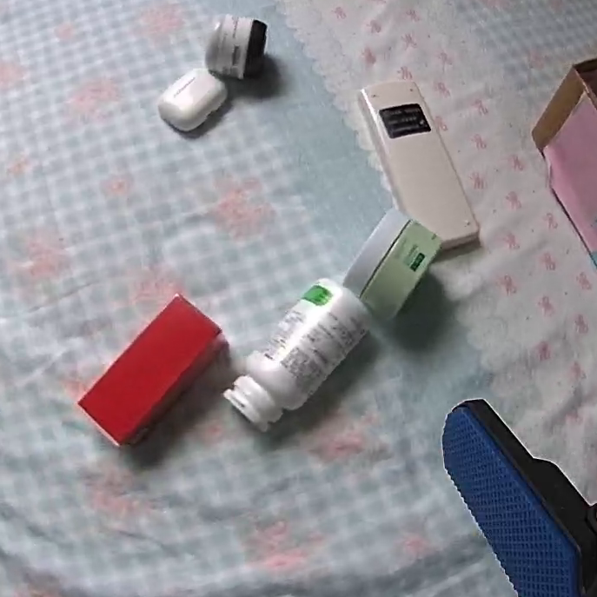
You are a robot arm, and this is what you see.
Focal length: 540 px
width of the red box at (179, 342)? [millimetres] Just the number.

47

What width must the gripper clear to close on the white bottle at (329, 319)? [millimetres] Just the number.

45

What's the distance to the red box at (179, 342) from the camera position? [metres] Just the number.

0.347

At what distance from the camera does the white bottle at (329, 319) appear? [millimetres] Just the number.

341

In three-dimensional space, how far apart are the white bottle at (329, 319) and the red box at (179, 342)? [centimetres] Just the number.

9.9

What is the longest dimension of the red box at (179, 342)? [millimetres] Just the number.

103

